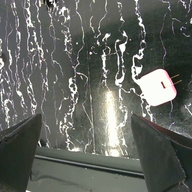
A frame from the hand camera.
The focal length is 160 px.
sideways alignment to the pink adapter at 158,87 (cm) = right: 14.1
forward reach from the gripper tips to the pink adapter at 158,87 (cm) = 13.0
